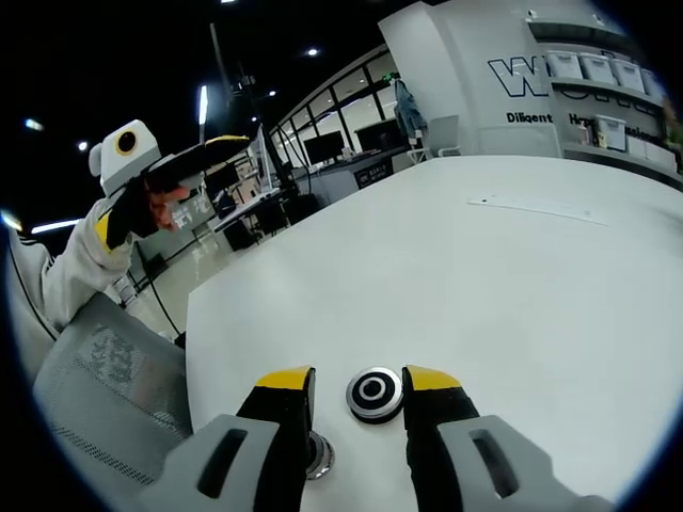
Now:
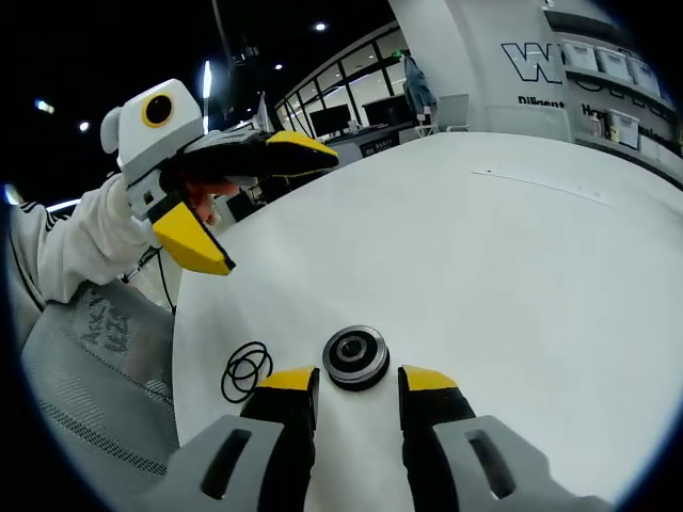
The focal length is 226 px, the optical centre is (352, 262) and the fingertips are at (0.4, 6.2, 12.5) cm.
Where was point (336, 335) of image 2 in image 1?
[358, 375]
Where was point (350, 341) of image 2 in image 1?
[371, 382]
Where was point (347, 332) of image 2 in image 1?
[368, 373]
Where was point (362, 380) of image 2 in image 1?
[381, 415]
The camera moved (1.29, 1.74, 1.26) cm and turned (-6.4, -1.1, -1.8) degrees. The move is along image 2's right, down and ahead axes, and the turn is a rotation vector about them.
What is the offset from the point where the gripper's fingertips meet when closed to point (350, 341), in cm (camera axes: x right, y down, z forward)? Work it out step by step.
In image 1: (371, 382)
Lens distortion: too large to triangulate
Depth by eye ≈ 13.7 cm
Right of the camera ≈ -0.1 cm
Down from the camera ≈ 5.1 cm
Offset = (right, down, depth) - fingertips = (-0.1, 5.1, 13.7) - (0.4, 6.2, 12.5) = (-0.5, -1.1, 1.2) cm
Between the fingers? maybe
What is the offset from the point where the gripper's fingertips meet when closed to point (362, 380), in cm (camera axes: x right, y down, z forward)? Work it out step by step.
In image 1: (381, 415)
Lens distortion: too large to triangulate
Depth by eye ≈ 11.9 cm
Right of the camera ≈ 0.6 cm
Down from the camera ≈ 6.9 cm
Offset = (right, down, depth) - fingertips = (0.6, 6.9, 11.9) - (0.4, 6.2, 12.5) = (0.2, 0.7, -0.6) cm
Between the fingers? yes
